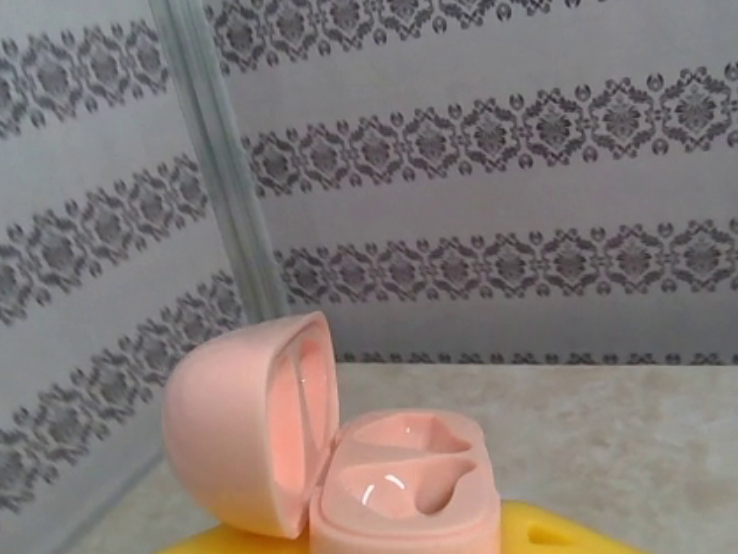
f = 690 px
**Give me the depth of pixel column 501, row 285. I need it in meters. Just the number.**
0.700

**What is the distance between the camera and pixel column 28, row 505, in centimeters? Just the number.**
55.4

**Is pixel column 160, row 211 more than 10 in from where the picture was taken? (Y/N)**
Y

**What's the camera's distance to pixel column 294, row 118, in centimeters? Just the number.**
71.9

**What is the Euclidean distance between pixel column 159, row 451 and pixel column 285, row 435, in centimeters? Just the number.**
64.7

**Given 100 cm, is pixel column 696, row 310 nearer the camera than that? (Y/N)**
Y

